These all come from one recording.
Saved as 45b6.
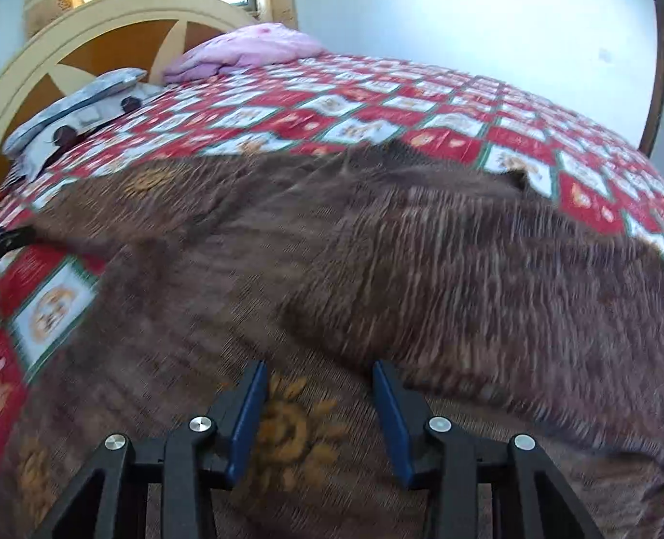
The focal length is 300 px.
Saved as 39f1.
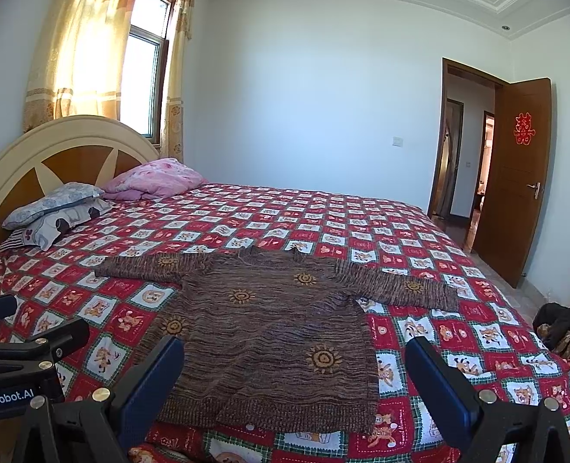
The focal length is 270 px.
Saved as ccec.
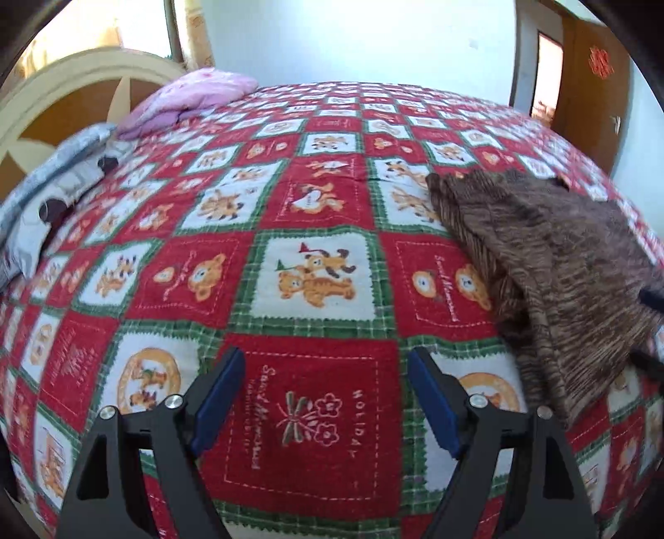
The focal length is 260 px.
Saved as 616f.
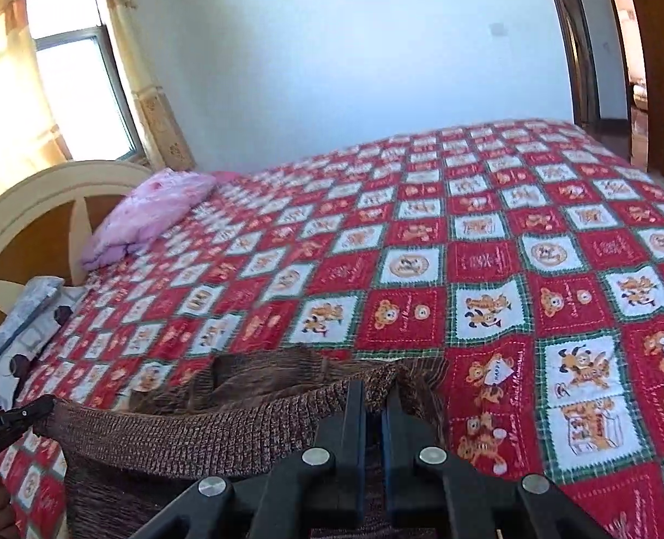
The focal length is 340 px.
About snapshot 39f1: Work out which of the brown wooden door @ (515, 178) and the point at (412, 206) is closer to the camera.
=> It's the point at (412, 206).
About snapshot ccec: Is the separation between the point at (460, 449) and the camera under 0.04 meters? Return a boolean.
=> false
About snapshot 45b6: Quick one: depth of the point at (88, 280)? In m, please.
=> It's 0.165 meters away.
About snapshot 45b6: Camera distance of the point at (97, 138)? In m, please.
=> About 0.494 meters from the camera.
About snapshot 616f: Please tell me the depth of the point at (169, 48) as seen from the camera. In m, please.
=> Looks like 1.817 meters.
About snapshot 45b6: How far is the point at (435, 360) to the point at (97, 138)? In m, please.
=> It comes to 0.799 meters.
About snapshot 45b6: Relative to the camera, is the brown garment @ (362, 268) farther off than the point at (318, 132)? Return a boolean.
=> false
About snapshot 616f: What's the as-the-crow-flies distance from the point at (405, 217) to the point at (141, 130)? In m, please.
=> approx 1.724 meters
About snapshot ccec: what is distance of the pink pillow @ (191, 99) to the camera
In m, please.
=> 0.652 meters from the camera.
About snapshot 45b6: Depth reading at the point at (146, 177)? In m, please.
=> About 0.255 meters from the camera.
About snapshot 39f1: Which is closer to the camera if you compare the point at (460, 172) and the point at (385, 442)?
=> The point at (385, 442).
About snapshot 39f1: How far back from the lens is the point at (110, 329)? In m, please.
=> Its depth is about 0.385 meters.
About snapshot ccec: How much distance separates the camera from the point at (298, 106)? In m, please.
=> Its depth is about 0.545 meters.
